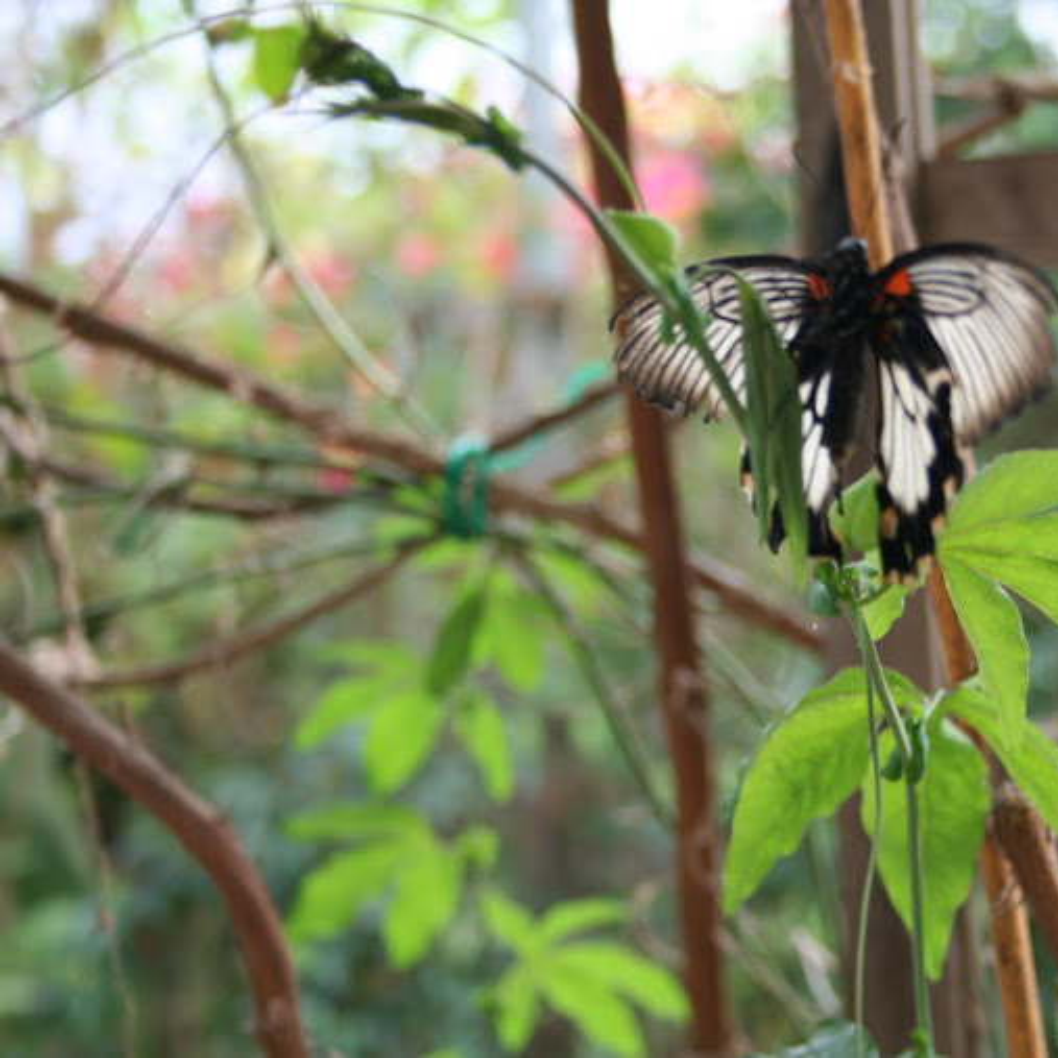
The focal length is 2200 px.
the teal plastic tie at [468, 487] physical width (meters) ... 0.014
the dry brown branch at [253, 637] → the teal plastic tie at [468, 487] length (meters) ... 0.098
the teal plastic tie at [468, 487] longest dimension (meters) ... 0.036
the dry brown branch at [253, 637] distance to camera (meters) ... 0.781
